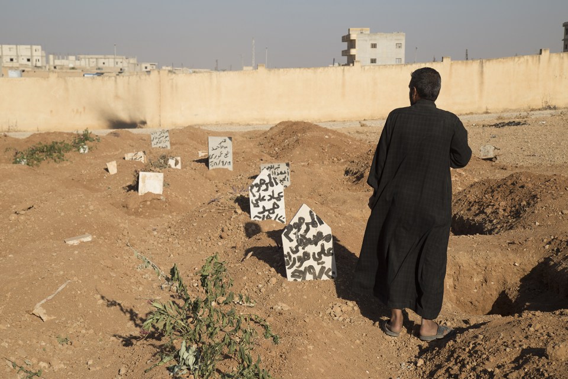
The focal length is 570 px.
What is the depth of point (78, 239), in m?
6.531
